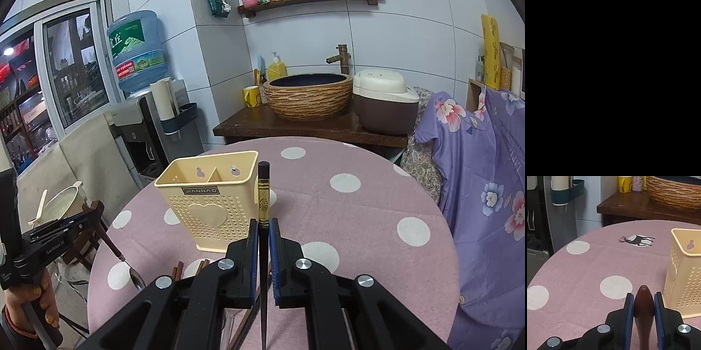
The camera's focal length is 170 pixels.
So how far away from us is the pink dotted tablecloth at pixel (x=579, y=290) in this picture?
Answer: 13.8 inches
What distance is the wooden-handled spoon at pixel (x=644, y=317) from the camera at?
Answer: 4.4 inches
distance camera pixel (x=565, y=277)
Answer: 15.1 inches
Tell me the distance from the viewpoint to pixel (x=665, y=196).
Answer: 26.8 inches
